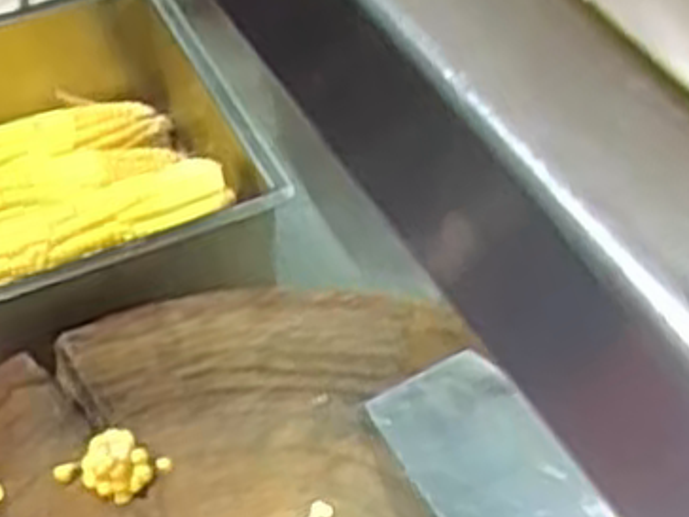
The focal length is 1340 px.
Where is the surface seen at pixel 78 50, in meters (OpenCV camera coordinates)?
(-0.177, -0.139, 0.881)

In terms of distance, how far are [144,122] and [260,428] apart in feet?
1.012

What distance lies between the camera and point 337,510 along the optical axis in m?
0.640

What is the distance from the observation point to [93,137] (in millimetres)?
875

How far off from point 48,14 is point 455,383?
0.364 m

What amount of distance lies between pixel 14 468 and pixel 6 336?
8.0cm

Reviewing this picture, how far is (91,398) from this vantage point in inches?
26.96

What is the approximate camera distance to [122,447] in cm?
64.9

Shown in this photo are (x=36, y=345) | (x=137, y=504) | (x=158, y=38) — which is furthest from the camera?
(x=158, y=38)

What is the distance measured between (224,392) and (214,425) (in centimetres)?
2.0

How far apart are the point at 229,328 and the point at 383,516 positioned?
137 millimetres

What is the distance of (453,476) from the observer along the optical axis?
0.635 meters

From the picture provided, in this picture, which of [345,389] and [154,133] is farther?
[154,133]

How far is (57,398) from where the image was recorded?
0.681 m

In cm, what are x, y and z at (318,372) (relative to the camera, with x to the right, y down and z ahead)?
(-1.3, 5.9, 69.3)

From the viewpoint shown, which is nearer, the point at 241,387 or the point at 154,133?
the point at 241,387

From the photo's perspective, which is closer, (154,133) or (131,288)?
(131,288)

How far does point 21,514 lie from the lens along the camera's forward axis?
63.4cm

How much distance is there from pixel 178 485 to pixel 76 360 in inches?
3.85

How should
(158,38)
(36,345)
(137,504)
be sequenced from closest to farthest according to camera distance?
(137,504) < (36,345) < (158,38)

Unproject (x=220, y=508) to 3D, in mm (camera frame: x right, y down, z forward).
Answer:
(-60, 120, 642)

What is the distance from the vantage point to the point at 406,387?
26.63 inches

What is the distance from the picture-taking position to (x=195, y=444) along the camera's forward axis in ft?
2.180
